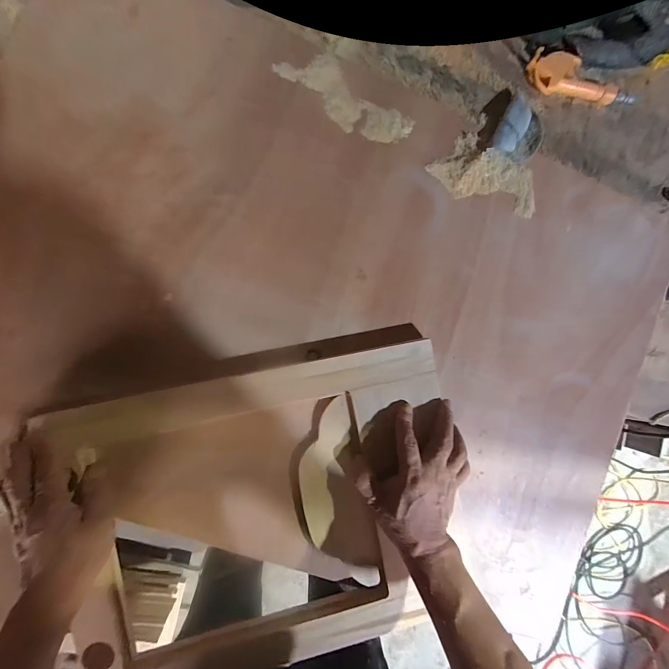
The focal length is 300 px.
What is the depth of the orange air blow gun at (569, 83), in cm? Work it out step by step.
Edges: (525, 74), (633, 97)
Real size ≈ 16.1 cm
Size in pixels = sqrt((633 - 525)^2 + (97 - 74)^2) = 110 px
Depth = focal length * real size / size in pixels = 300 * 16.1 / 110 = 43.9 cm
